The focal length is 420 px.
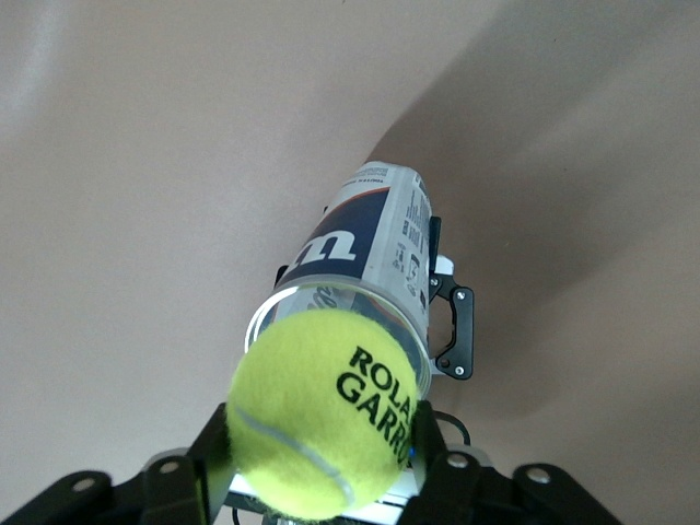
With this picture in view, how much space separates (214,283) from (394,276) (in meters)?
0.312

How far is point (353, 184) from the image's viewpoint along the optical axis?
0.888ft

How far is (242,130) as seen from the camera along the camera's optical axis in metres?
0.350

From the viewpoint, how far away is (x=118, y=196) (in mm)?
410

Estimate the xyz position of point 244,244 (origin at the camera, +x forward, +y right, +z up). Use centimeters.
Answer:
(41.0, -10.5, 1.9)

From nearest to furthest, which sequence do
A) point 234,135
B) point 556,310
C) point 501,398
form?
point 234,135 → point 556,310 → point 501,398

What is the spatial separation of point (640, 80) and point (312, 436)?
0.306 meters

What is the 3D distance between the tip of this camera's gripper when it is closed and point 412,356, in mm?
42

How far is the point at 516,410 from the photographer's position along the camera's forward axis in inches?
18.19

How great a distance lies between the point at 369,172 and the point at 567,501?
0.229 meters

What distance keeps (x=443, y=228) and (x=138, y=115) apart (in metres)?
0.278

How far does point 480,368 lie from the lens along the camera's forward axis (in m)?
0.439

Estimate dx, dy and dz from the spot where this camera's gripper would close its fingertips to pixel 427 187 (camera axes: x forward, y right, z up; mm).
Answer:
(181, 71, 122)

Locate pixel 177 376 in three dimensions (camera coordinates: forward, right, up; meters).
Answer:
(0.540, -0.224, -0.144)

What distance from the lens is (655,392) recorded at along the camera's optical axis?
411mm

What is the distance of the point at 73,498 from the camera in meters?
0.098

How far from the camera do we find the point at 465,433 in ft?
1.570

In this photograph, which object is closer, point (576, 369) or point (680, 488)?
point (576, 369)

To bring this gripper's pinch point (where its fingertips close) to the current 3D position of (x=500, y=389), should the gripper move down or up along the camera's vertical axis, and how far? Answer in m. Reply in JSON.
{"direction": "down", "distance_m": 0.075}

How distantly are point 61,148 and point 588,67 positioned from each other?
0.445 meters

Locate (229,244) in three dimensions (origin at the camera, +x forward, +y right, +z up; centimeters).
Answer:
(41.4, -12.1, 1.9)

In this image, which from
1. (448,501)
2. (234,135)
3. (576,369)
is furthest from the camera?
(576,369)

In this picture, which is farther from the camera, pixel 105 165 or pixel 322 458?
pixel 105 165

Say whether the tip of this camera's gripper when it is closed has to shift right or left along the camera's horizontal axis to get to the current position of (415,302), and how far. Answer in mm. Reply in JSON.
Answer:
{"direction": "right", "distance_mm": 37}

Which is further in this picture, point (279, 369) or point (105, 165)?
point (105, 165)

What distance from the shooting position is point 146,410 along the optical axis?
59.7 centimetres

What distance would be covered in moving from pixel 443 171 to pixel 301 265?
0.642ft
